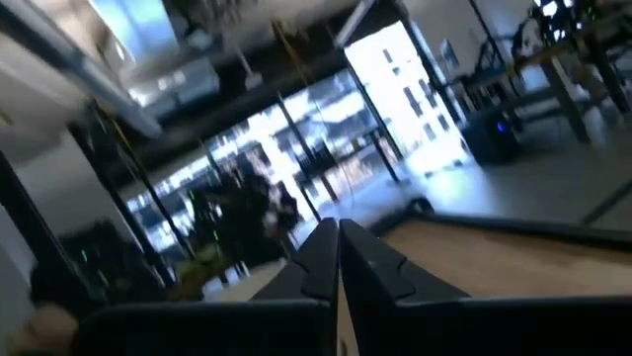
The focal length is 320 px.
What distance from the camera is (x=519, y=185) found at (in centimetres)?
275.8

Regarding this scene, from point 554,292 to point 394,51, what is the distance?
179.12 inches

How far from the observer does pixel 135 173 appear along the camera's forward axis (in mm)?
3592

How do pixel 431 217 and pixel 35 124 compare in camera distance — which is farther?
pixel 35 124

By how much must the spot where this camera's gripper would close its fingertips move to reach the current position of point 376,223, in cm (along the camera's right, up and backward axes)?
(15.2, -10.4, -74.4)

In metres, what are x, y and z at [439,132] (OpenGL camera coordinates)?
(1.711, 0.624, -4.420)

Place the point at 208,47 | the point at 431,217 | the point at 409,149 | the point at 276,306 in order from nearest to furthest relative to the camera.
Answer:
the point at 276,306
the point at 431,217
the point at 208,47
the point at 409,149

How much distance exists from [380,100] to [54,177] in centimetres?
385.0

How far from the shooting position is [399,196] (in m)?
4.233

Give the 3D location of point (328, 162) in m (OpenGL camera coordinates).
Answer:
(0.177, 0.203, -4.437)

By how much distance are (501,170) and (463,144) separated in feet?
3.234

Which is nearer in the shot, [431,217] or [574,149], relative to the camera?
[431,217]

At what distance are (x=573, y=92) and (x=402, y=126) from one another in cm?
192.1

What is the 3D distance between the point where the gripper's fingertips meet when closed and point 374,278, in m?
0.039

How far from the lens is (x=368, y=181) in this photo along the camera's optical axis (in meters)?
4.594

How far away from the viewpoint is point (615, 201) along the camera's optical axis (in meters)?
1.886

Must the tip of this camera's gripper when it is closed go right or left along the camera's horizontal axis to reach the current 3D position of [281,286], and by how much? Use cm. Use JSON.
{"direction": "left", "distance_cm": 1.7}

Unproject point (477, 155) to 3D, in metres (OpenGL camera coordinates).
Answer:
(1.833, 0.246, -3.630)

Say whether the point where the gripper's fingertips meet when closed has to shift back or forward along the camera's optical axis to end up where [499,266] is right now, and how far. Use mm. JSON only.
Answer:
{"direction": "forward", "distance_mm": 347}

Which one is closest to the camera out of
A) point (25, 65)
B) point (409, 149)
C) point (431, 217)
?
point (431, 217)

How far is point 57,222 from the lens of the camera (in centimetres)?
301.8

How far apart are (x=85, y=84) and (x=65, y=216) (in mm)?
1402

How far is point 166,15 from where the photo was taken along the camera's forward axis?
3094 millimetres

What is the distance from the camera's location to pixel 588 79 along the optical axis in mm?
3025

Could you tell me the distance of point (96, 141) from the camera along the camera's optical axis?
3.423 meters

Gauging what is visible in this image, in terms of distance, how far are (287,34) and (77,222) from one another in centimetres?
331.9

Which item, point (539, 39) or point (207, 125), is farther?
point (207, 125)
